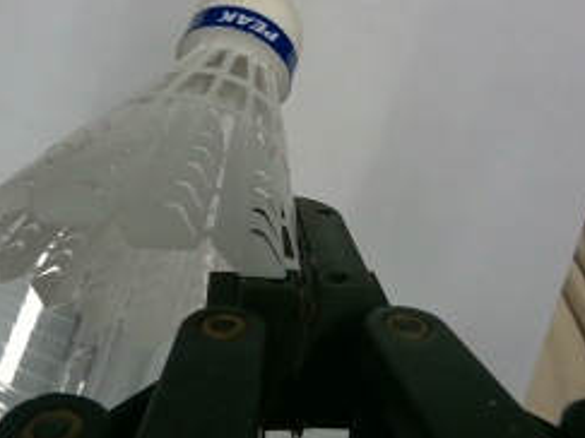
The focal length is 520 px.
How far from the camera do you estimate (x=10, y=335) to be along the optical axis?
0.802 ft

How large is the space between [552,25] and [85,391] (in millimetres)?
287

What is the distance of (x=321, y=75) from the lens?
260 millimetres

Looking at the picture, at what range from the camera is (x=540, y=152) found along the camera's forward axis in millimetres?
262

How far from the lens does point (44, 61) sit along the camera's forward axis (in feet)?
0.830

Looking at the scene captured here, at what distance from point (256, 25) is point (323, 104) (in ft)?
0.548

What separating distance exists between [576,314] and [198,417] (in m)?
0.309

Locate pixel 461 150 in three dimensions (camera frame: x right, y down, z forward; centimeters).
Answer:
(8.0, -3.3, 26.1)

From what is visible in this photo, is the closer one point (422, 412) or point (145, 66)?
point (422, 412)

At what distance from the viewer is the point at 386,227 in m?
0.257

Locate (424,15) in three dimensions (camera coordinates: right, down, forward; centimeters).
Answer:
(6.3, -9.9, 26.4)

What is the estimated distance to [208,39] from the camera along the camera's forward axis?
0.094 m

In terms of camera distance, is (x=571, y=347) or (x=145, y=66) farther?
(x=571, y=347)

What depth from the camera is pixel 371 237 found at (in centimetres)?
25.7

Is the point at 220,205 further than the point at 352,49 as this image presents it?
No

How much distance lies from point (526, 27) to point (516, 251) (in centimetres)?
10.8

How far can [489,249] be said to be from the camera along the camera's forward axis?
259mm

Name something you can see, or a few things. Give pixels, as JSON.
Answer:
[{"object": "shuttlecock", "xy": [176, 184]}]
